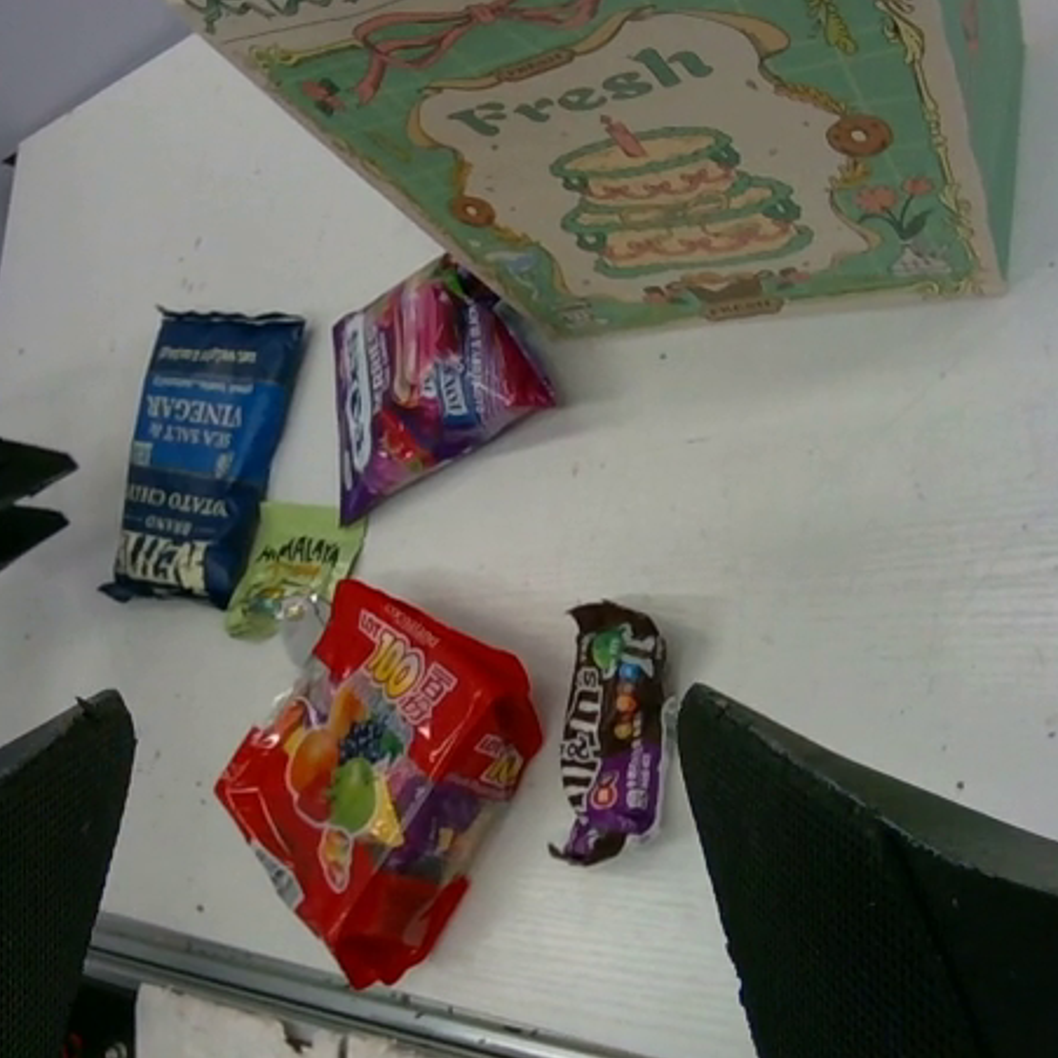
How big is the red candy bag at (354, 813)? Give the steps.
Physical size ≈ 16.1 cm
Opposite edges: (296, 911), (463, 633)
Apparent size = √((463 - 296)² + (911 - 633)²) = 324 px
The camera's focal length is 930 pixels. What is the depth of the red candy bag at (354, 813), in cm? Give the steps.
Depth = focal length · physical size / apparent size = 930 · 16.1 / 324 = 46.2 cm
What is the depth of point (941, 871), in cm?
7.7
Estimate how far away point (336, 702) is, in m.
0.472
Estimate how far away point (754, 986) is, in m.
0.114
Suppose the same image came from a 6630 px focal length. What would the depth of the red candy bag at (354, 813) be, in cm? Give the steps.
Depth = focal length · physical size / apparent size = 6630 · 16.1 / 324 = 329.5 cm
